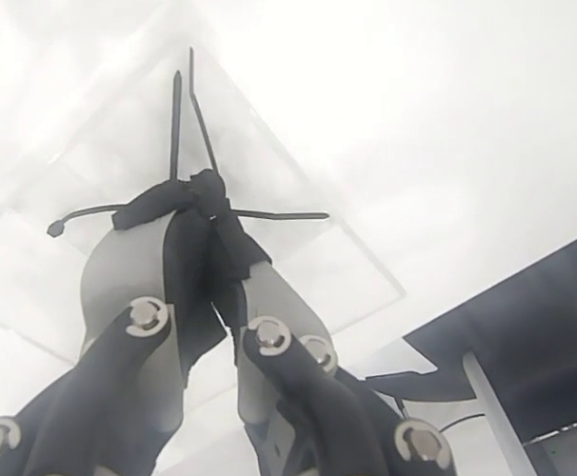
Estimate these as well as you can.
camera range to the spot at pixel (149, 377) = 8.3 centimetres
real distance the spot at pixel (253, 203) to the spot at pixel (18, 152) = 7.9 centimetres
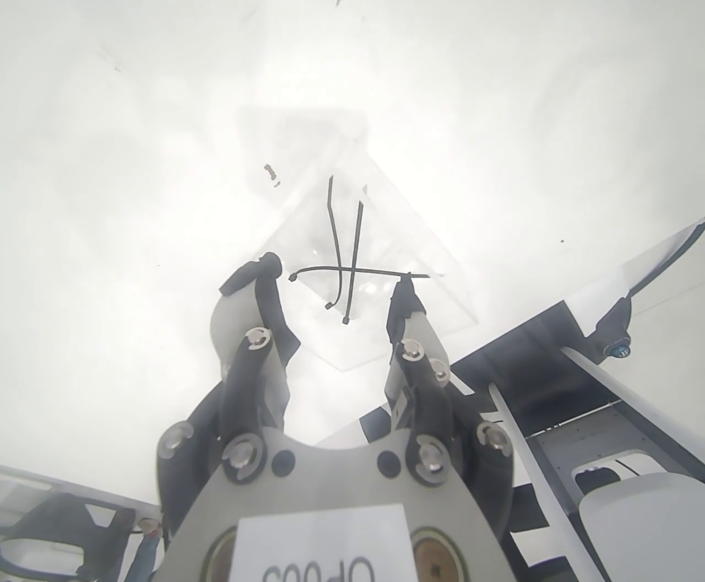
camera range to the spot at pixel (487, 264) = 17.0 centimetres
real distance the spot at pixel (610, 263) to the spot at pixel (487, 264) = 8.6 centimetres
